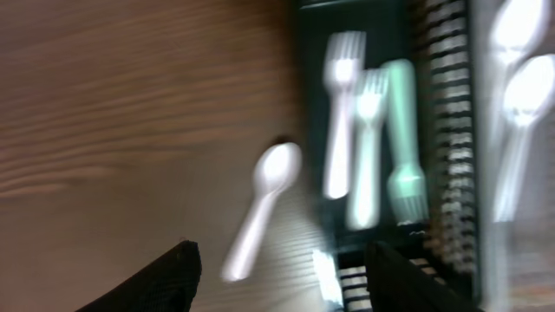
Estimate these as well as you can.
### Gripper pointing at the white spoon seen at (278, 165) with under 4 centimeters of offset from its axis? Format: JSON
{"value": false}

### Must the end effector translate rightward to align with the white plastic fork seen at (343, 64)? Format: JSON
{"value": true}

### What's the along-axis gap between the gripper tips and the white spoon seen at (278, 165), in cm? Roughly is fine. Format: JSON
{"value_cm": 18}

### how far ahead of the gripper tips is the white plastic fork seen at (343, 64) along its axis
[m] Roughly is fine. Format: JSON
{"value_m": 0.21}

